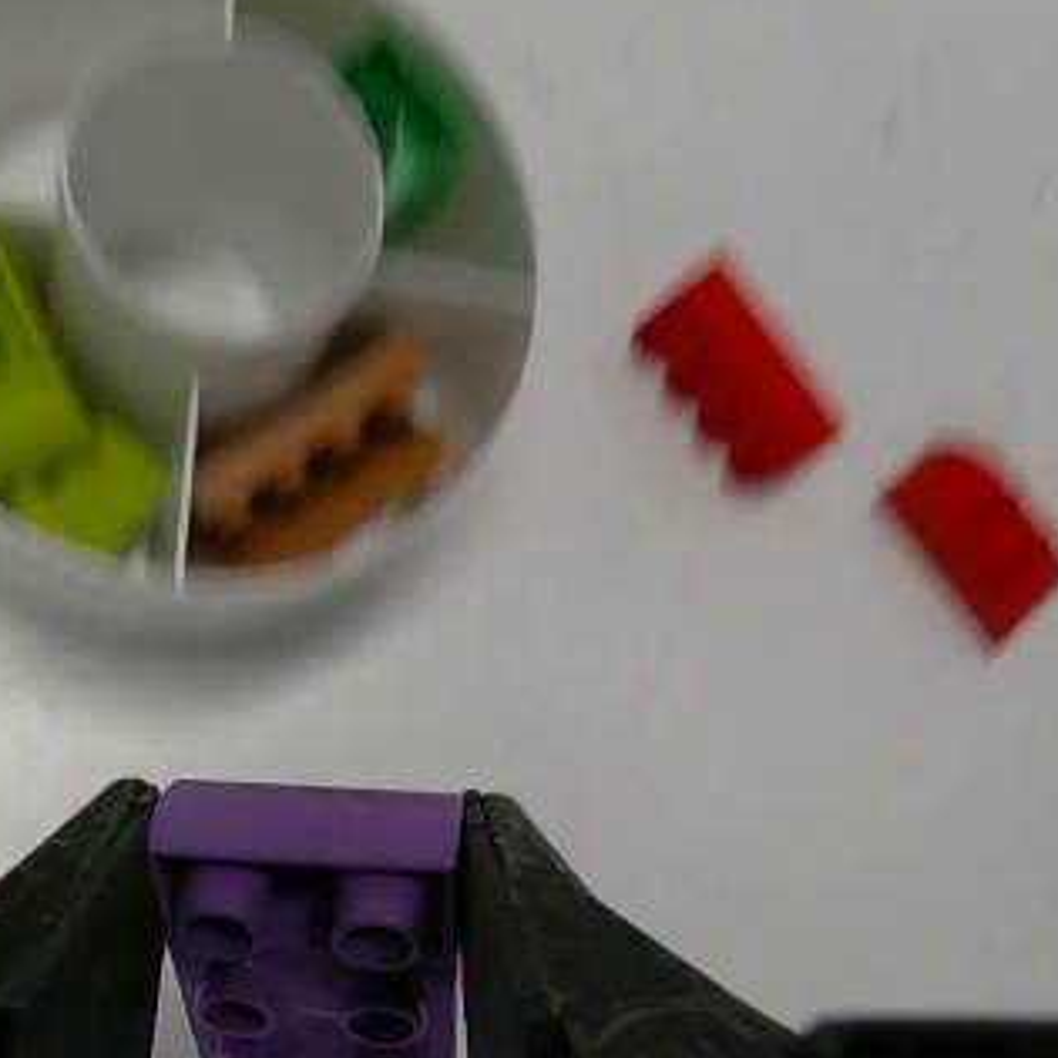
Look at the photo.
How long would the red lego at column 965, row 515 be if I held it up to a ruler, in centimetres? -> It's about 5.8 cm long.
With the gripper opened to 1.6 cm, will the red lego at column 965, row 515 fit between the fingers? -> No.
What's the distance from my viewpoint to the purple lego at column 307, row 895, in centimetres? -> It's 13.7 cm away.
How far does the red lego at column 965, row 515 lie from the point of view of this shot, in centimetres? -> 39.2 cm.
